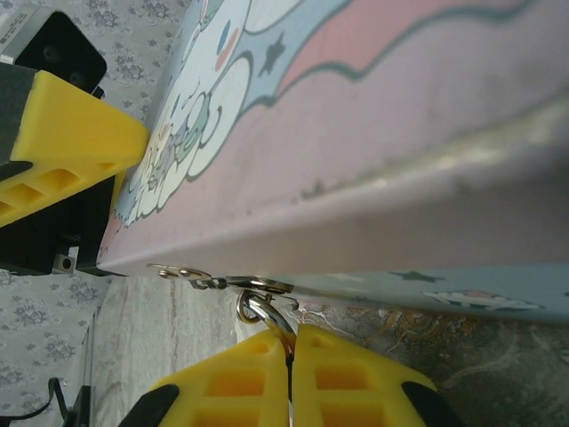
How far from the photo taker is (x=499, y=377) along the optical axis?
0.076m

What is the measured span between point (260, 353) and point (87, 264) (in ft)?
0.440

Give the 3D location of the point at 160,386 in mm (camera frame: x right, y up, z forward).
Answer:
(-23, -32, 64)

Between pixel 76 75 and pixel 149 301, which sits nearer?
pixel 76 75

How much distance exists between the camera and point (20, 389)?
24.16 inches

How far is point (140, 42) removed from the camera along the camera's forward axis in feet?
1.964

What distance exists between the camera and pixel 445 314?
89 millimetres

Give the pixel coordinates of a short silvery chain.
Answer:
(182, 274)

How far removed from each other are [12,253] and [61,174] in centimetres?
6.1

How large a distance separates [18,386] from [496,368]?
2.611 feet

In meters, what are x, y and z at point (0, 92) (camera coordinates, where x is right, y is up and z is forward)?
(-0.093, 0.039, 0.112)

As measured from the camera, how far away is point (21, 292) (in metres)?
0.587

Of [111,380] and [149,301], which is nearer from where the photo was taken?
[149,301]

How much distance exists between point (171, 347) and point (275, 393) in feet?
0.708

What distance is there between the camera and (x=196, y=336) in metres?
0.221

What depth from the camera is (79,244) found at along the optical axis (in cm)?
18.4

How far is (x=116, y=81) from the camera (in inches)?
23.37
